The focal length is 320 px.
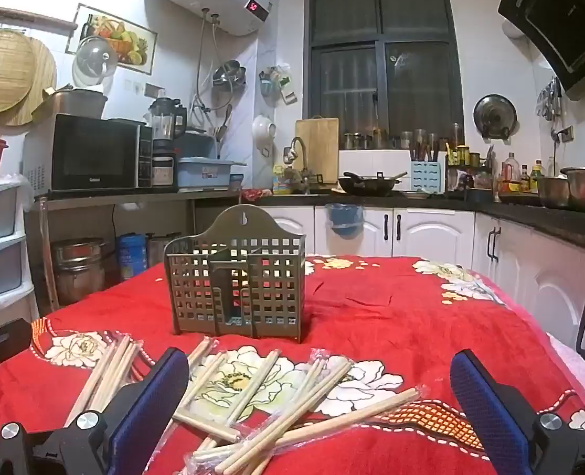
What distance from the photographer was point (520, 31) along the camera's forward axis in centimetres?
139.5

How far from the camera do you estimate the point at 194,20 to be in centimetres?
170.8

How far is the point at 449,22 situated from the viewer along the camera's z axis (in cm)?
176.6

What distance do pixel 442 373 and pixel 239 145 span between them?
203.8 centimetres

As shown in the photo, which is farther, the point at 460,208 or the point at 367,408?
the point at 460,208

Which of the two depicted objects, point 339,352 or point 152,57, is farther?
point 152,57

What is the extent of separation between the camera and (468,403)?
0.270 feet

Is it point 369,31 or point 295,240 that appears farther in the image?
point 369,31

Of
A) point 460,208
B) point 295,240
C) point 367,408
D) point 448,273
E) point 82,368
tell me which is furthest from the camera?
point 460,208

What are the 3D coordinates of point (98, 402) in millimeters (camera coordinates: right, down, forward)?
(-178, 142, 223)

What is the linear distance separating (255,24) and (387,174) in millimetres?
1389

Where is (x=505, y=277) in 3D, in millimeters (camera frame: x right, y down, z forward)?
(643, 110, 819)

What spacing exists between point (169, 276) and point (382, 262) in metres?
0.505

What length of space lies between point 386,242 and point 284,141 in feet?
3.809

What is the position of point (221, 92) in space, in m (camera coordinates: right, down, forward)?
(-0.496, -0.998, 2.018)

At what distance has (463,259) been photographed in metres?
1.401

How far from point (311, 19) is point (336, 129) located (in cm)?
106.6

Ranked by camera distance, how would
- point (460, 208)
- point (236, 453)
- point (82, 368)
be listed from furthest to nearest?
point (460, 208), point (82, 368), point (236, 453)

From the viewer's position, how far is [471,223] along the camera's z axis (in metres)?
1.369

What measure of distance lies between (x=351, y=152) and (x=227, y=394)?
2.046m

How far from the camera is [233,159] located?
6.961ft

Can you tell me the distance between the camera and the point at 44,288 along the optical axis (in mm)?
788

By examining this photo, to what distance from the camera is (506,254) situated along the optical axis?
83.0 centimetres
